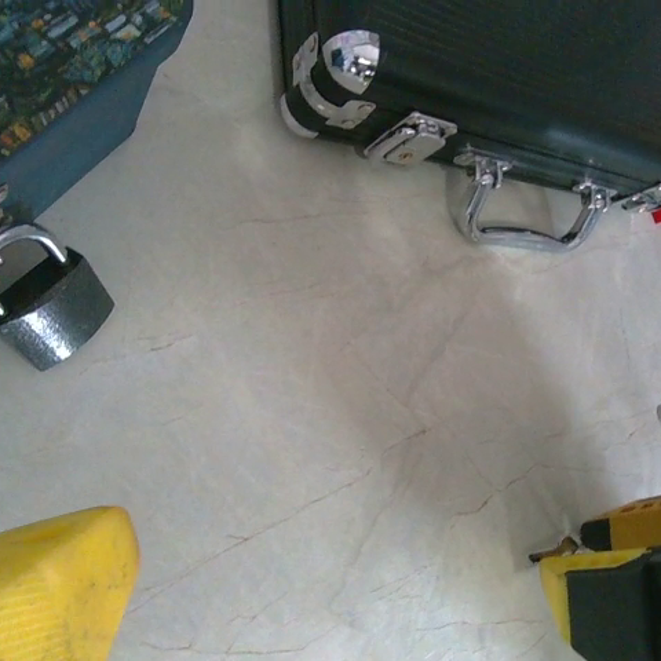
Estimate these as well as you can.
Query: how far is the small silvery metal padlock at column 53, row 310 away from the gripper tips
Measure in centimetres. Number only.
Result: 13.0
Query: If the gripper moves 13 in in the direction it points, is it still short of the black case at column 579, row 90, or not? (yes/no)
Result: No
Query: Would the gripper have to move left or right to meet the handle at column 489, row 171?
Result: right
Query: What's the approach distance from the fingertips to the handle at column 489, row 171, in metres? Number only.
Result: 0.214
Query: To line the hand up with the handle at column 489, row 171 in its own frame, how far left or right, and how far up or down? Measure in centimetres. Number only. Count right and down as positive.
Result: 4.5, -2.6
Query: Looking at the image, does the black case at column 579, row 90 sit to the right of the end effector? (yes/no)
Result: Yes
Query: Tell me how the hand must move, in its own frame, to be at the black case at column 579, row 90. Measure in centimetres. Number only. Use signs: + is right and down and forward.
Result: 8.9, -6.3, 22.6
